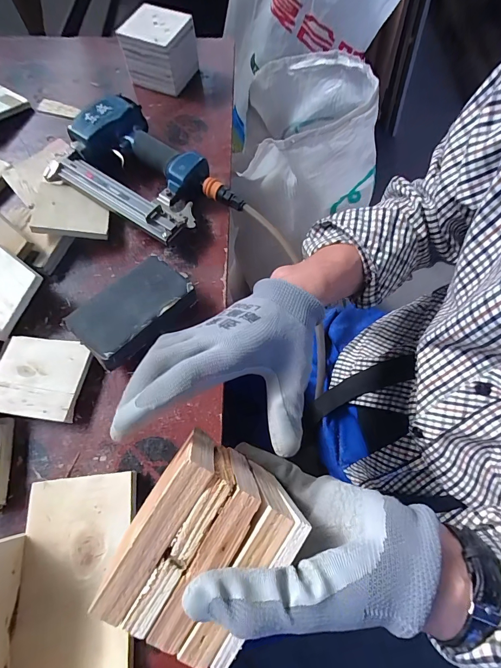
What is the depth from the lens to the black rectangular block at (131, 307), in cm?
40.8
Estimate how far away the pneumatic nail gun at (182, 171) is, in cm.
47.5
